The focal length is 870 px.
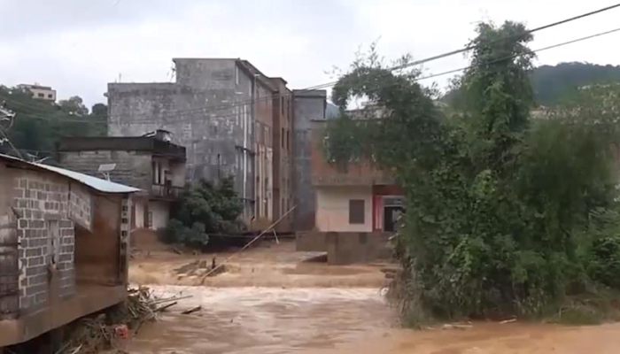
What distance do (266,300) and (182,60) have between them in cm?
2331

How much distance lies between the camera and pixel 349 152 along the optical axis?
19312mm

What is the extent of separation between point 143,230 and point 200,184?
4.43 meters

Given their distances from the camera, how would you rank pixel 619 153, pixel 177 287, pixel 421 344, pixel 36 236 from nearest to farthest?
pixel 36 236, pixel 421 344, pixel 619 153, pixel 177 287

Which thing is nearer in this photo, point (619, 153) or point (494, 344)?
point (494, 344)

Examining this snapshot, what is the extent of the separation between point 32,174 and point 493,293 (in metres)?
9.95

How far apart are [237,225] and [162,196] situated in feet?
14.7

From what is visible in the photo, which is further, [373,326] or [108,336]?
[373,326]

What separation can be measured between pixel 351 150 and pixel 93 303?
6565 mm

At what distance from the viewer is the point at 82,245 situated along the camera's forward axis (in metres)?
17.9

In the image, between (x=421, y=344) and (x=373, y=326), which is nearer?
(x=421, y=344)

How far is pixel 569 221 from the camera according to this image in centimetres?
1861

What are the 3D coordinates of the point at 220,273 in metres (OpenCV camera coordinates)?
(-3.22, 3.48, 31.56)

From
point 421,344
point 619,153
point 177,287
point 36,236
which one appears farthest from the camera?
point 177,287

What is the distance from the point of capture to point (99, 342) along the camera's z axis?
612 inches

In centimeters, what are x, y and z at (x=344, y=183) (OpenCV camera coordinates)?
(150, 28, 3725)

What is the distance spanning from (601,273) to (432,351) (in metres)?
6.64

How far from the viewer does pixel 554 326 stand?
1738 centimetres

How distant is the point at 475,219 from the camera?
1845cm

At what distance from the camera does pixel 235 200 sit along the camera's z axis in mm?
42125

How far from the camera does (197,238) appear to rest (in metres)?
39.8

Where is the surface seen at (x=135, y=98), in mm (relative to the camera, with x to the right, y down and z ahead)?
(-9177, -4112, 45719)

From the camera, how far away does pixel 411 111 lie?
18828 mm
